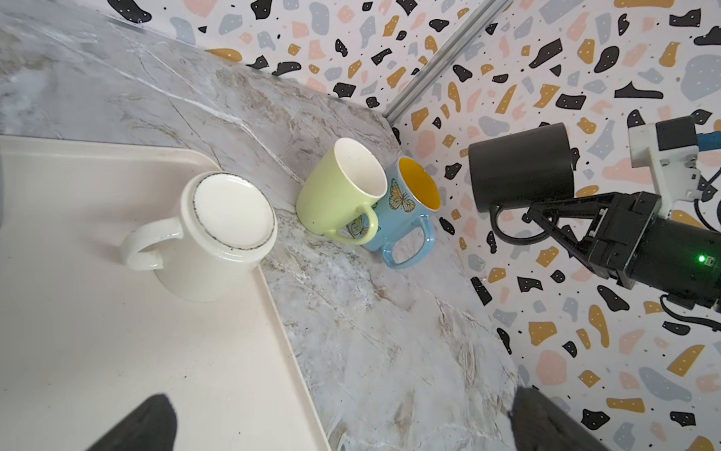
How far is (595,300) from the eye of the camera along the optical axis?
2.016 feet

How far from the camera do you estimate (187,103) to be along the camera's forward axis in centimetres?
40.4

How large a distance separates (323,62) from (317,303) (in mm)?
435

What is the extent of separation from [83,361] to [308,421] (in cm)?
18.3

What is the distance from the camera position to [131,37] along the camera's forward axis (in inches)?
15.49

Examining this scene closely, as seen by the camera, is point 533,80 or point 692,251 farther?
point 533,80

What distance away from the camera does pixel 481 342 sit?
0.585m

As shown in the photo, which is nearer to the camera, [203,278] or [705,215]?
[203,278]

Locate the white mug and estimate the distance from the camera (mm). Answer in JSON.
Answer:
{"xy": [224, 237], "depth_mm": 251}

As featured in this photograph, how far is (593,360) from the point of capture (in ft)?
2.032

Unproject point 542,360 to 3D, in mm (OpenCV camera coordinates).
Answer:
(344, 239, 670)

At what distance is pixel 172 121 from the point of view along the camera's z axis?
14.80 inches

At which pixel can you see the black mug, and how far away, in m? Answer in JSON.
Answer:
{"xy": [520, 174], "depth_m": 0.361}

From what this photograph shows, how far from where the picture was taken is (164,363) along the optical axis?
0.258 m

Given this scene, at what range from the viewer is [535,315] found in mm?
675

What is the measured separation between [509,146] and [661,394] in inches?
19.47

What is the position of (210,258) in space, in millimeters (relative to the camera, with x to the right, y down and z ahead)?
(-112, 23, 249)

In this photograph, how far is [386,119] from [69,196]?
2.192 feet

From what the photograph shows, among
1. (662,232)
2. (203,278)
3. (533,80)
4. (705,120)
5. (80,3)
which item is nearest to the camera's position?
(203,278)
